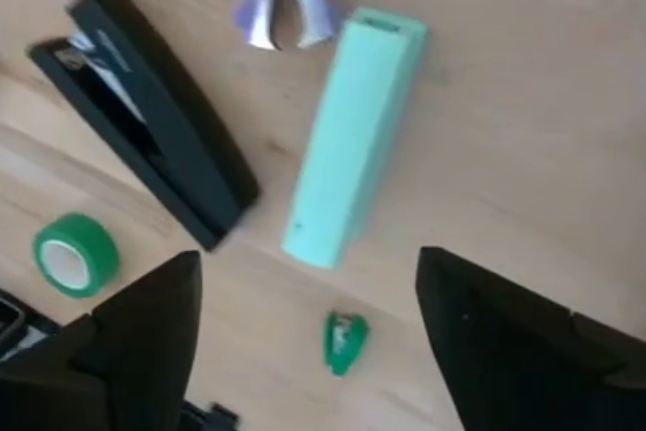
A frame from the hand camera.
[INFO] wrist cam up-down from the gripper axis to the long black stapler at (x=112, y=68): up: 17 millimeters
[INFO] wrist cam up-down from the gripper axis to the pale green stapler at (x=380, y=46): up: 35 millimeters
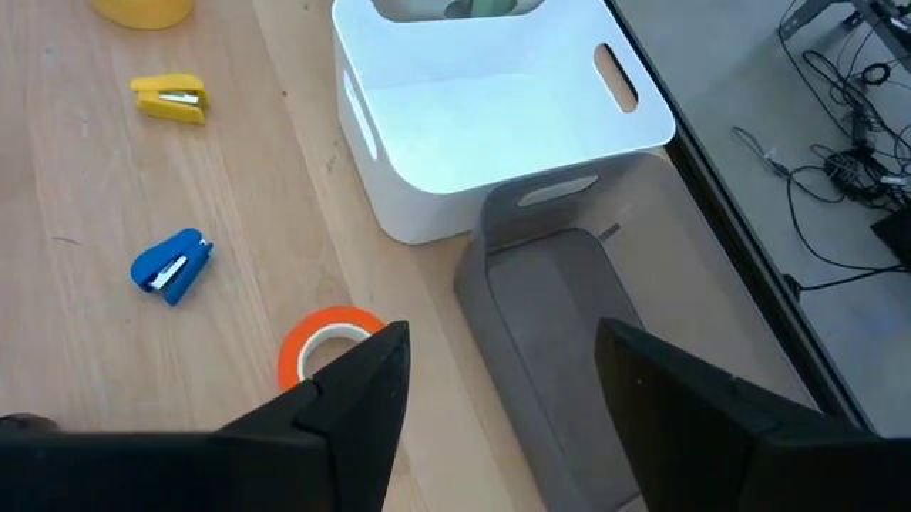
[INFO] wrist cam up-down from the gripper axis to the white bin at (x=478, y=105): up: 42 millimeters
